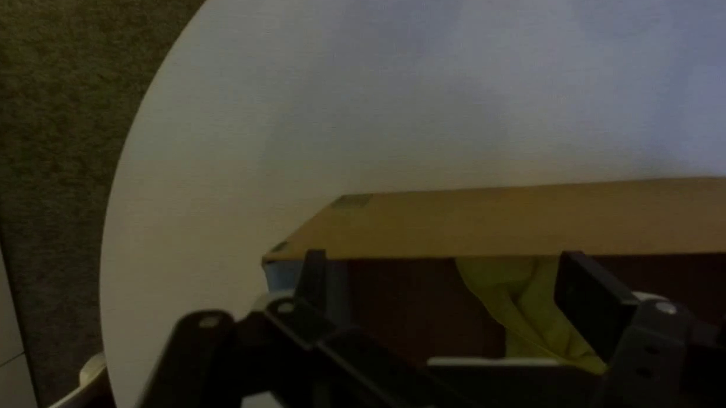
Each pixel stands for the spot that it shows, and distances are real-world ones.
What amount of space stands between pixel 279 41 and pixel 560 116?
1.187 ft

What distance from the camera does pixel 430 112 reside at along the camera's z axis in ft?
1.78

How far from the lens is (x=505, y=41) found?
0.51 m

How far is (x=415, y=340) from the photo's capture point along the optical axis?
54.3cm

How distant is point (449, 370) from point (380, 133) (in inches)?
18.97

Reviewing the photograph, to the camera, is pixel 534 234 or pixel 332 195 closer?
pixel 534 234

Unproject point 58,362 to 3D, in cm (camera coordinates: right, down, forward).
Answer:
(-122.5, 64.0, 173.4)

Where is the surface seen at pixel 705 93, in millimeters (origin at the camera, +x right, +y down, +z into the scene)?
(381, -123, 481)

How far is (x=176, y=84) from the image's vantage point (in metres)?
0.59

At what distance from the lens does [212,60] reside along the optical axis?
57.9 cm

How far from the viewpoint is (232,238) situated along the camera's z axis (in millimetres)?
632

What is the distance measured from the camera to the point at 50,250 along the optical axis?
5.354ft

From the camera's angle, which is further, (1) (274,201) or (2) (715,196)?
(1) (274,201)

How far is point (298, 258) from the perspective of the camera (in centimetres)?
31.6

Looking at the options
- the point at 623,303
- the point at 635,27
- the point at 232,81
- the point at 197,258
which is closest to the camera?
the point at 623,303

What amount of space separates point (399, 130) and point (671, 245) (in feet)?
1.10

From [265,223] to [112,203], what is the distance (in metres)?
0.25

